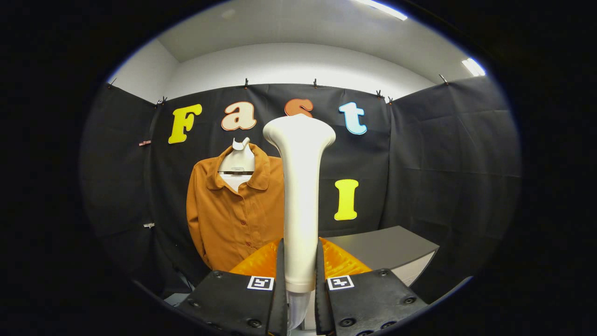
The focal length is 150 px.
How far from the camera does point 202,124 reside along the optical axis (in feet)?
2.67

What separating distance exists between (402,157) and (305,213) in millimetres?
1081

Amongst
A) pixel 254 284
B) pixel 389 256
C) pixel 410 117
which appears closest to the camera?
pixel 254 284

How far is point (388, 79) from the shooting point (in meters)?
1.05

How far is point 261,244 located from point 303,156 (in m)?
0.46

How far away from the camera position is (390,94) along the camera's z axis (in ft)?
3.40

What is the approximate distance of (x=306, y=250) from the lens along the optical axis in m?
0.11

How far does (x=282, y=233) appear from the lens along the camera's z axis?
470 mm

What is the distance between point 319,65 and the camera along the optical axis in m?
0.98

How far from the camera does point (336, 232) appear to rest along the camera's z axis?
942mm

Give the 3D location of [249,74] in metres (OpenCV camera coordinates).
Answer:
(-0.411, -0.903, 0.900)

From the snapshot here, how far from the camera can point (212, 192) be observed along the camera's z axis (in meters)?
0.46

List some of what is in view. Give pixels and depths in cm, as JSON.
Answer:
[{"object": "white wall", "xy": [298, 62], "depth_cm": 95.5}, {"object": "grey bench", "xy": [386, 247], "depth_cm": 45.3}]

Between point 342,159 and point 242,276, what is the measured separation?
95.3cm

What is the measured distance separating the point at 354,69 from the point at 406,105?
61.0cm

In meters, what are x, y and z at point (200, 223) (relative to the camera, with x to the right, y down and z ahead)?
(-0.359, 0.198, 0.426)

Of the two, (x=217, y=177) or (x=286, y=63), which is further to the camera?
(x=286, y=63)

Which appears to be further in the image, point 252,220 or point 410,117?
point 410,117
